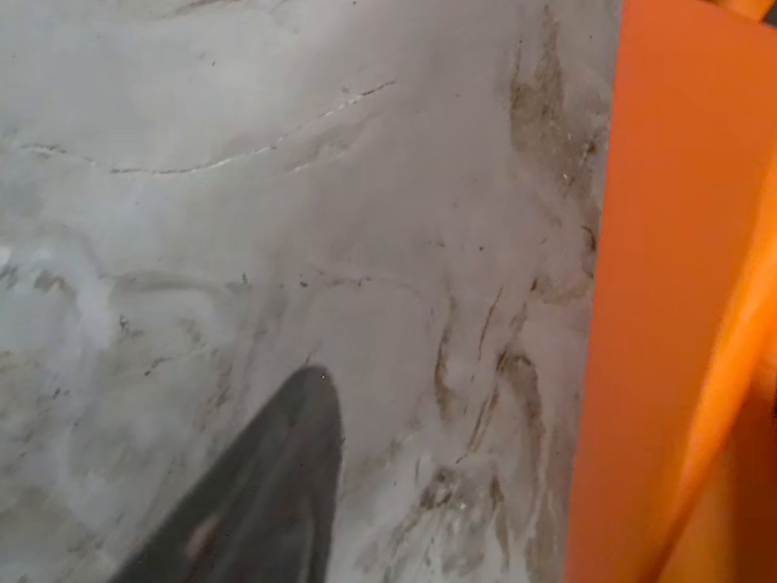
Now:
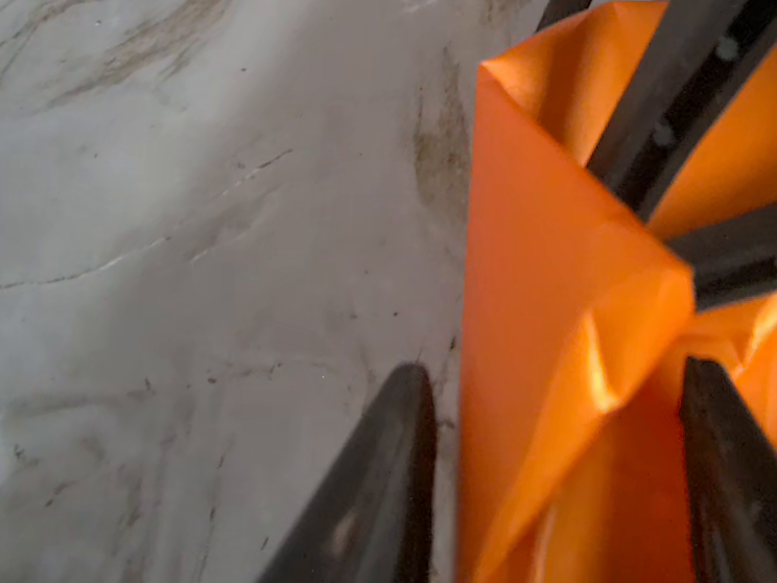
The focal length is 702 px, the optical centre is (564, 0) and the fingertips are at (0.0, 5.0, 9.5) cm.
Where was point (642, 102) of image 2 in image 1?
out of view
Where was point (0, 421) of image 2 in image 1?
[109, 292]
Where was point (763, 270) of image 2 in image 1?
out of view
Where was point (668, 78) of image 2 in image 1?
out of view
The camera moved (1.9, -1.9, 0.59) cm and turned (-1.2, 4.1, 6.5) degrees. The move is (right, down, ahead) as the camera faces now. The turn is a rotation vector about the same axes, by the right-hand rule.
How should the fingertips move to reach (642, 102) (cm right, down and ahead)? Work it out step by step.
Match in image 1: out of view, so can't triangulate
Estimated depth ≈ 9.0 cm
Right of the camera = (x − centre x) × depth ÷ focal length = (642 − 564) × 9.0 ÷ 702 = 1.0 cm
Down from the camera = (y − centre y) × depth ÷ focal length = (102 − 0) × 9.0 ÷ 702 = 1.3 cm
From the fingertips = (right, down, depth) − fingertips = (1.0, 1.3, 9.0) − (0.0, 5.0, 9.5) = (1.0, -3.7, -0.5) cm
Would closing now pinch that exact spot? no
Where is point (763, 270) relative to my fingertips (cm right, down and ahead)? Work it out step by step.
Match in image 1: out of view, so can't triangulate
Estimated depth ≈ 10.0 cm
Right of the camera ≈ 2.8 cm
Down from the camera ≈ 3.6 cm
From the fingertips = (right, down, depth) − fingertips = (2.8, 3.6, 10.0) − (0.0, 5.0, 9.5) = (2.8, -1.4, 0.5) cm
Would closing now pinch that exact spot? maybe
